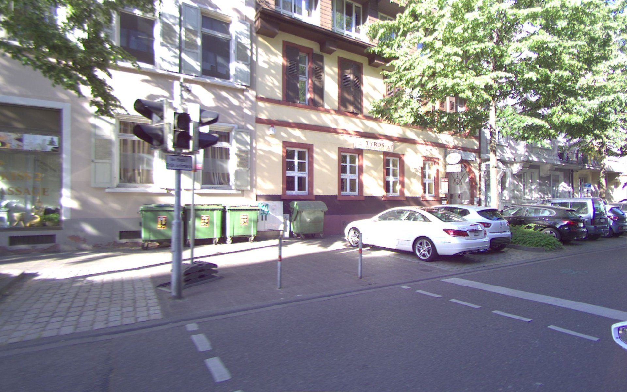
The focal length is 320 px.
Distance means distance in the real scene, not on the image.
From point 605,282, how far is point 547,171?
22631 mm

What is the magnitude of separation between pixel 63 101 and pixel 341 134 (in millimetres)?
10052

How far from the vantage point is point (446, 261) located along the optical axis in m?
8.39

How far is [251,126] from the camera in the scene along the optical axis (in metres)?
12.4

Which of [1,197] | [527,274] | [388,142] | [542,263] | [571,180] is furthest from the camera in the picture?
[571,180]

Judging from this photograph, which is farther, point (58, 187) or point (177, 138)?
point (177, 138)

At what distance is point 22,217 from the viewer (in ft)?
30.1

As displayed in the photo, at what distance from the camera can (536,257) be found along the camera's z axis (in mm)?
9122

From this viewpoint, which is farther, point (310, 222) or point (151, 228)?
point (310, 222)

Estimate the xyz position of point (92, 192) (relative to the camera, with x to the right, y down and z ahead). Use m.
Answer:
(-6.80, -0.17, 9.78)

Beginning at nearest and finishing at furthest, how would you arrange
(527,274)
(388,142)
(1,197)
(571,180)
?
(527,274)
(1,197)
(388,142)
(571,180)

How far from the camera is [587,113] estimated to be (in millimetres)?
12302

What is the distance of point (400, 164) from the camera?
1661 cm

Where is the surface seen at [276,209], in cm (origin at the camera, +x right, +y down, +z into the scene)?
(-155, 43, 1253)

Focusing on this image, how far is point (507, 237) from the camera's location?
10.3 m

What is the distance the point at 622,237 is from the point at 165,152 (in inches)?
720

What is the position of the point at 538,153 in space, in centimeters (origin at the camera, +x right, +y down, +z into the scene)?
(1556, -304, 2251)

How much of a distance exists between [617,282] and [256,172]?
1062cm

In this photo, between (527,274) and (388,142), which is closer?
(527,274)

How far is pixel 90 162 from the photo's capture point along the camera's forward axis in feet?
32.0

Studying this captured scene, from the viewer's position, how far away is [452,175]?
836 inches

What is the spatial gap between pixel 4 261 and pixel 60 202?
1.97m

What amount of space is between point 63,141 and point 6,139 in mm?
1250
